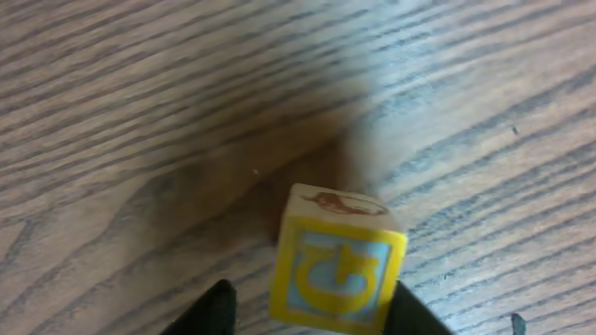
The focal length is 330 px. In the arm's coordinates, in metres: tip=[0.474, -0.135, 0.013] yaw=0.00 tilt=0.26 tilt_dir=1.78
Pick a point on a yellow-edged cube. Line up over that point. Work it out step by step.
Yellow-edged cube: pixel (340, 267)
Going straight down, the gripper lands at: (301, 297)
Error right in the image ≈ 0.010 m
Error up in the image ≈ 0.017 m
Image right, in the arm's axes = (cos(yaw), sin(yaw)) = (cos(0.00), sin(0.00)) = (1.000, 0.000)
Image up, in the arm's axes = (-sin(yaw), cos(yaw)) = (0.000, 1.000)
Move = error right * image right + error up * image up = 0.010 * (1.000, 0.000) + 0.017 * (0.000, 1.000) = (0.010, 0.017) m
Goal = tip + move = (0.474, -0.135) + (0.010, 0.017) = (0.484, -0.118) m
Distance to move = sqrt(0.010^2 + 0.017^2) = 0.01972 m
Lined up already (within 0.02 m)? 0.01972 < 0.02, so yes
